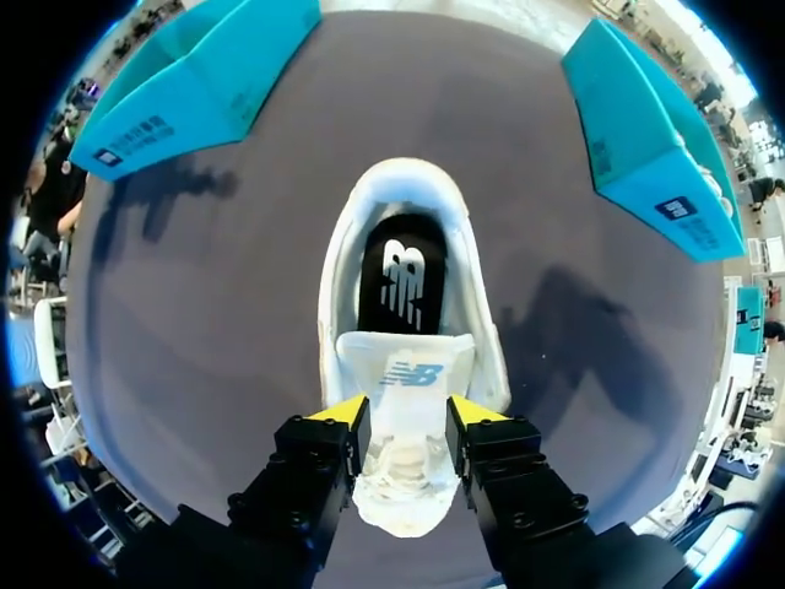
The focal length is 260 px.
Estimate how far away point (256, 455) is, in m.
0.198
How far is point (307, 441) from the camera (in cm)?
7.1
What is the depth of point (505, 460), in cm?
6.7
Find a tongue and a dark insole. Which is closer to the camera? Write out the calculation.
Tongue: at (407, 374), depth ~ 11.3 cm
Dark insole: at (405, 263), depth ~ 17.2 cm
Compare the depths: 11.3 < 17.2
Answer: tongue
